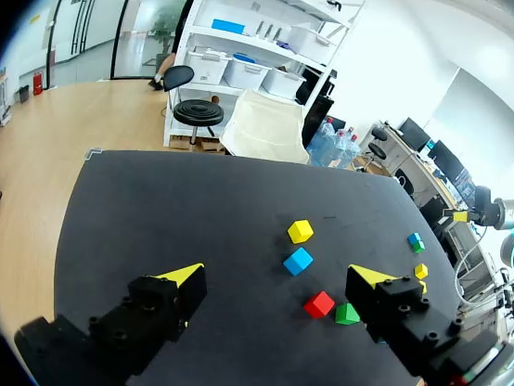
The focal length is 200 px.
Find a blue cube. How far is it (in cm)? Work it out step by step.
Position in the image: (300, 259)
Endpoints: (288, 270), (308, 253)
Size in pixels = √((308 − 288)² + (270 − 253)²) = 26 px
Actual size ≈ 4.2 cm
Distance from the camera = focal length × actual size ÷ size in pixels = 200 × 4.2 ÷ 26 = 32.3 cm
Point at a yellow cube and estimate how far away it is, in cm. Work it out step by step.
Position in the image: (300, 231)
Endpoints: (290, 236), (310, 226)
Size in pixels = √((310 − 290)² + (236 − 226)²) = 22 px
Actual size ≈ 4.0 cm
Distance from the camera = focal length × actual size ÷ size in pixels = 200 × 4.0 ÷ 22 = 36.4 cm
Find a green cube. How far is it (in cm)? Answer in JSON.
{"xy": [347, 316], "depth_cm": 25.1}
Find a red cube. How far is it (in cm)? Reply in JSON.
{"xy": [320, 303], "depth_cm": 25.2}
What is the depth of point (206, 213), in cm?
31.6
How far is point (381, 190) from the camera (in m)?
0.681
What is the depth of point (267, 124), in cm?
130.4
